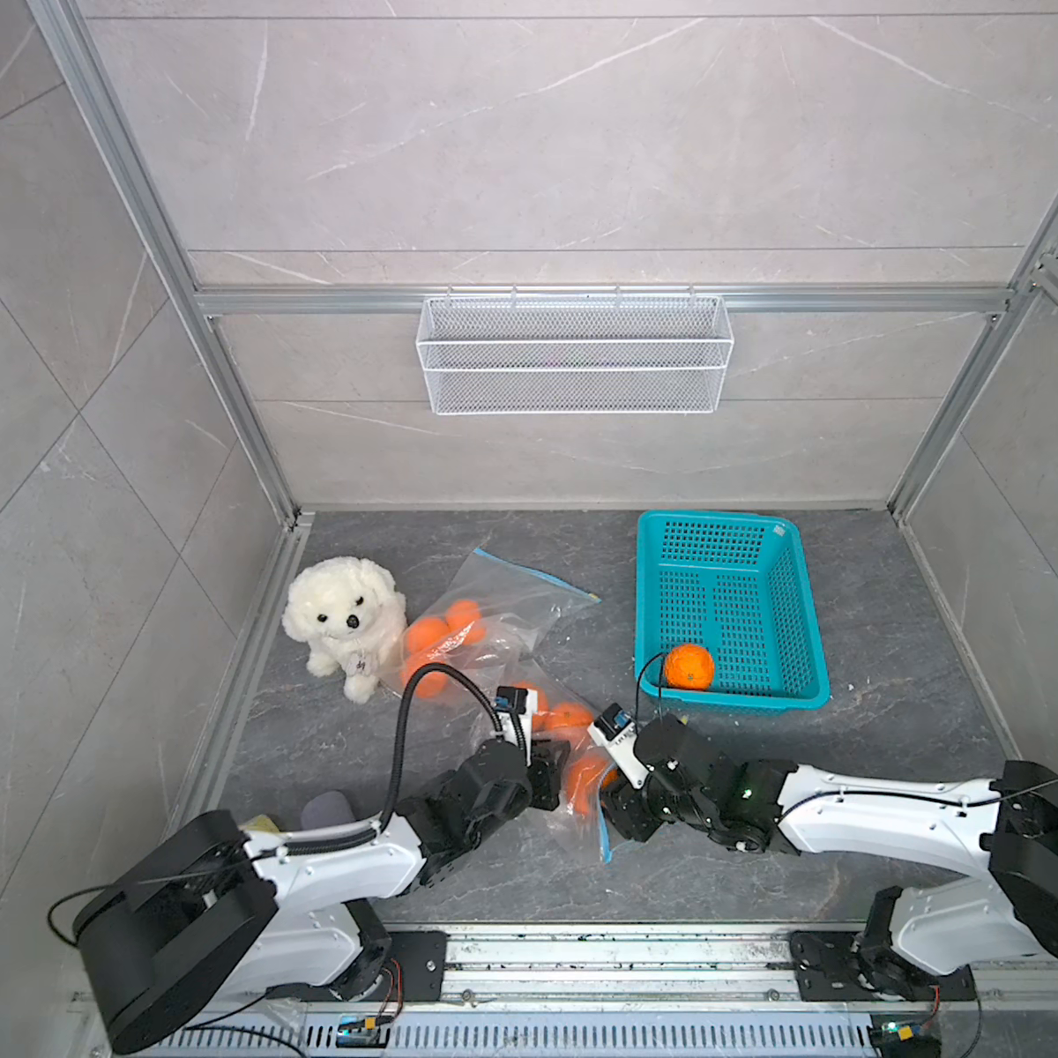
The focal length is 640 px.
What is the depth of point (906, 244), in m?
0.894
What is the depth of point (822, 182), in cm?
82.7
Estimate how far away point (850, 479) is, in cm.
122.3
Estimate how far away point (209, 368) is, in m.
0.997
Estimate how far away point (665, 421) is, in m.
1.118
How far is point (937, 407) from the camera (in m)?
1.100
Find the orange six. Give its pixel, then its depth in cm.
(459, 614), 100.6 cm
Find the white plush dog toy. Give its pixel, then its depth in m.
(351, 613), 0.861 m
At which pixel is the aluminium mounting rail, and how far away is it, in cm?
(711, 969), 76.2 cm
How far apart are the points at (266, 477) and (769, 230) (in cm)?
91.7
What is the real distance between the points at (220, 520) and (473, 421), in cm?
44.4
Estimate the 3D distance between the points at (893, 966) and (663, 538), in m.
0.662
